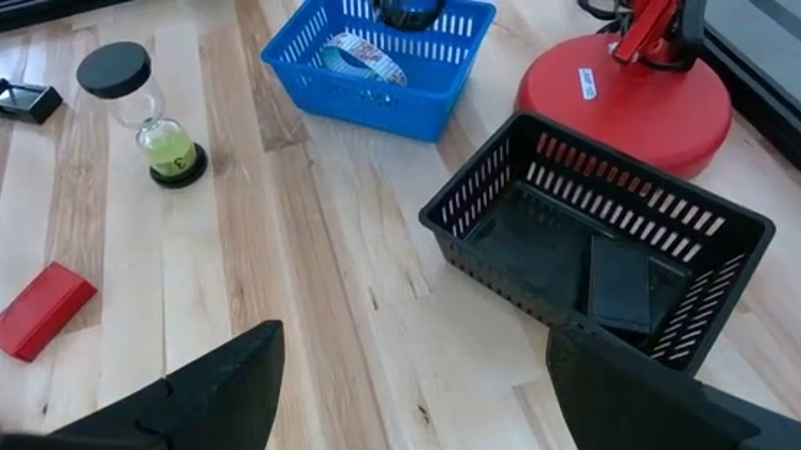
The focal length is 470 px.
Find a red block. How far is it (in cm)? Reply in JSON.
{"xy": [23, 329], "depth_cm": 30.0}
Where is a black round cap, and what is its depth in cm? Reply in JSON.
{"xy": [114, 71], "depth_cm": 29.4}
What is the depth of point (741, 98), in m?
0.35
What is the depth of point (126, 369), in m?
0.30
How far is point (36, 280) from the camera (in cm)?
31.7
